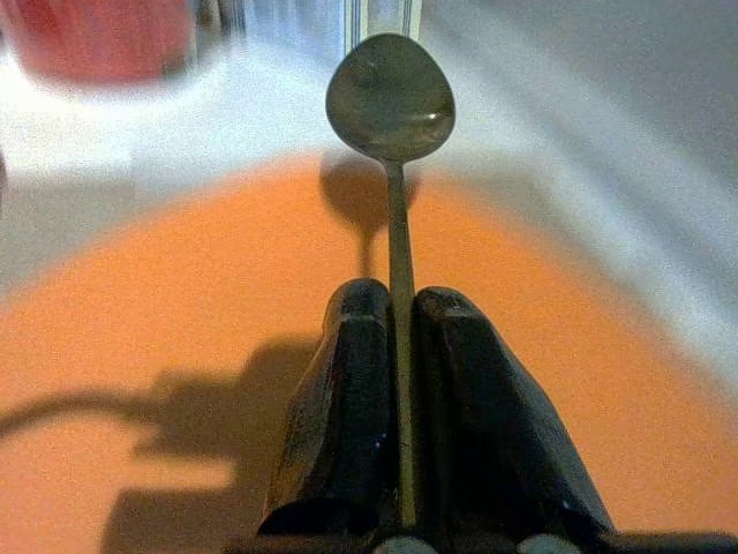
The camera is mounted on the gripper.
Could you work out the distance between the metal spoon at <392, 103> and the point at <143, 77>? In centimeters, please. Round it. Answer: 19 cm.
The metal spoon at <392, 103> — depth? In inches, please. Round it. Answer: 6 in.
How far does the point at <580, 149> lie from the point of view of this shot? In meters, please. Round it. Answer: 0.26 m.
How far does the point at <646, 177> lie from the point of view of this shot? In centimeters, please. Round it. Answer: 22 cm.
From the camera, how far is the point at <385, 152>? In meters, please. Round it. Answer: 0.15 m.
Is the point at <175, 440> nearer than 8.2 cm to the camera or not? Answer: No.
